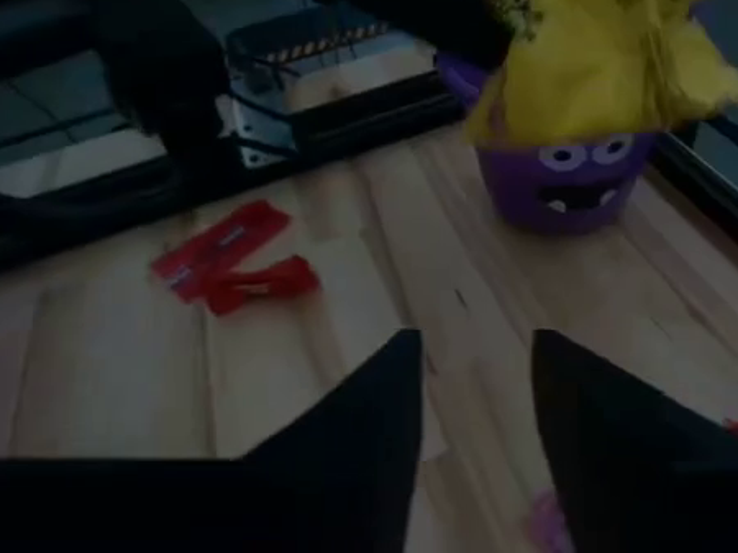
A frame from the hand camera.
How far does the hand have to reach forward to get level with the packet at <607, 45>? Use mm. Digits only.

48

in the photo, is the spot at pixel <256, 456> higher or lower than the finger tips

lower

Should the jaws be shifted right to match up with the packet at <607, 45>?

yes

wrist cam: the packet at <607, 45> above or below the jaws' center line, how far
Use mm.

up by 60

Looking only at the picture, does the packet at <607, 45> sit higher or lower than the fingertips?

higher

